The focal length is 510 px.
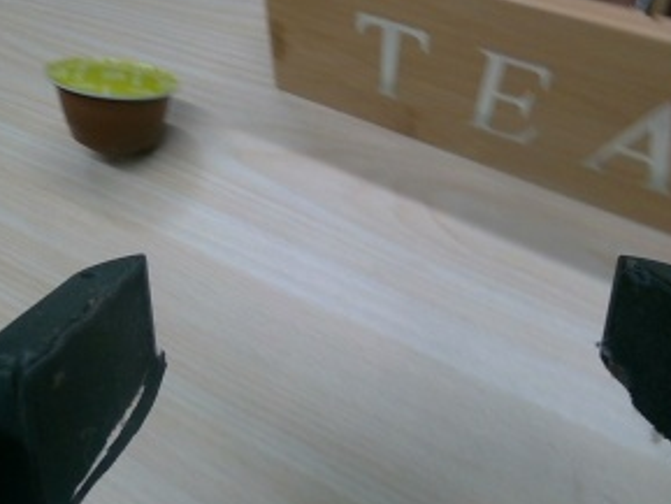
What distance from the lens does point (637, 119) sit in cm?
17.4

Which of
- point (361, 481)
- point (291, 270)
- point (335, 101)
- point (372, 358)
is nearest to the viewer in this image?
point (361, 481)

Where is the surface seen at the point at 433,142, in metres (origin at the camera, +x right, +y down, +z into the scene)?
(0.045, -0.050, 0.231)

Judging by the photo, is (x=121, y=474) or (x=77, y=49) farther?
(x=77, y=49)

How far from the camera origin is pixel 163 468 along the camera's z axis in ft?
0.501

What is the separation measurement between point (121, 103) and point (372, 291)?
12.2cm

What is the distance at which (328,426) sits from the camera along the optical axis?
0.524ft

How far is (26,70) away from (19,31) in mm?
45

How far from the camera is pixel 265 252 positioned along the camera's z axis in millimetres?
199

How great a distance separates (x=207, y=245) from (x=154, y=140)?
0.209 feet

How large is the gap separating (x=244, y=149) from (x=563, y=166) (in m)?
0.138

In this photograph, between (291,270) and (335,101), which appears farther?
(335,101)

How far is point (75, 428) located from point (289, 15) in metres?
0.202

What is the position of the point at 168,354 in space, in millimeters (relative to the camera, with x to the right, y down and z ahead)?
(-58, 35, 174)

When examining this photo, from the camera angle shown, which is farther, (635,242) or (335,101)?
(335,101)

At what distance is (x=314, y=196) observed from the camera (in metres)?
0.216

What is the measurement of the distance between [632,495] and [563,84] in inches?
5.30

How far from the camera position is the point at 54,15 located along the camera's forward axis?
30.8 centimetres

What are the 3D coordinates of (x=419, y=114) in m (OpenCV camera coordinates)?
(0.037, -0.061, 0.223)

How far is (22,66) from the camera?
0.277m

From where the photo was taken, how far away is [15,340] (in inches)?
2.42

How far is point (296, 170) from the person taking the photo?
22.5 cm

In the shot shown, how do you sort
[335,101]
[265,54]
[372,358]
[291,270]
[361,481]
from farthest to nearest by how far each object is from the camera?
[265,54] > [335,101] > [291,270] > [372,358] > [361,481]
